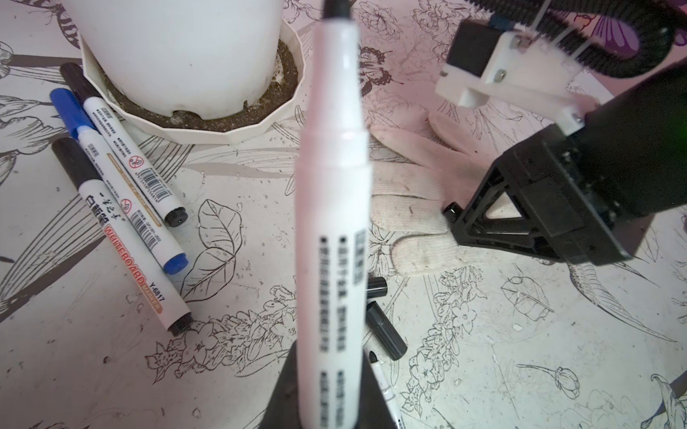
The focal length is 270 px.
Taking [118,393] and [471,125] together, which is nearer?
[118,393]

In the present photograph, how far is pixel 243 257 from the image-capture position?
178 millimetres

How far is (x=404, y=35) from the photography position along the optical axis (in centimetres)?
32.4

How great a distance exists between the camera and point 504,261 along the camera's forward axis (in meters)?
0.24

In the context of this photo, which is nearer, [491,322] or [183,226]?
[183,226]

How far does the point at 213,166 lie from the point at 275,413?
0.559ft

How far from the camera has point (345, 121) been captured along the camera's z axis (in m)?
0.04

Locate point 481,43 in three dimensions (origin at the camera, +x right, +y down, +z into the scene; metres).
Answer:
(0.084, -0.098, 0.168)

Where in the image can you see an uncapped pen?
(333,217)

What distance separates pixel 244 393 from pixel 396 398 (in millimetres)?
93

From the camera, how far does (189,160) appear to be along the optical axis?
0.619ft

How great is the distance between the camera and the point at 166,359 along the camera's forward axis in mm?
147

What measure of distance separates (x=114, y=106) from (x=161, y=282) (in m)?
0.11

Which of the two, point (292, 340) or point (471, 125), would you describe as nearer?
point (292, 340)

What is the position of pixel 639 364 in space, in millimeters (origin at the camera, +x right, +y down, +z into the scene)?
(247, 117, 249)

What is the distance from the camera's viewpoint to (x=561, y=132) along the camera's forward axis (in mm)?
145

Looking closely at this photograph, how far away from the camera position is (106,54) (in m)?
0.15

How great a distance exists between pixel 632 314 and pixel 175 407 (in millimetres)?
374
